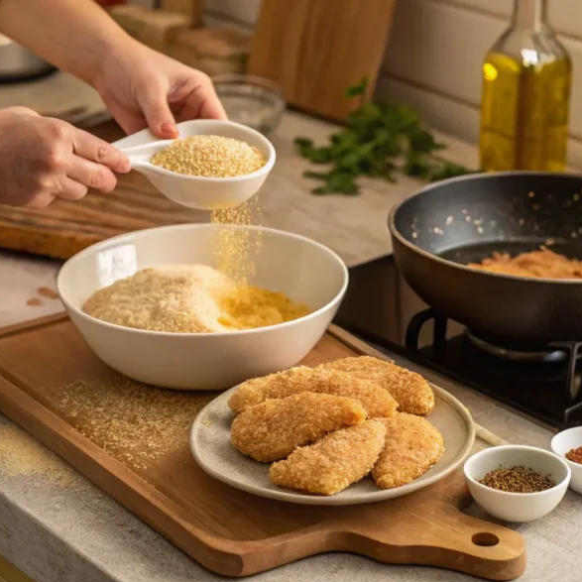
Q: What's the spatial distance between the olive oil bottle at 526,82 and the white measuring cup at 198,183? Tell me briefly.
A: roughly 1.7 feet
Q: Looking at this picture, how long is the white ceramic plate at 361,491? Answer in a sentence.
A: I make the white ceramic plate at 361,491 about 0.7 feet.
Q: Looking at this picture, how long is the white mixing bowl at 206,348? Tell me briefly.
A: 0.8 feet end to end.
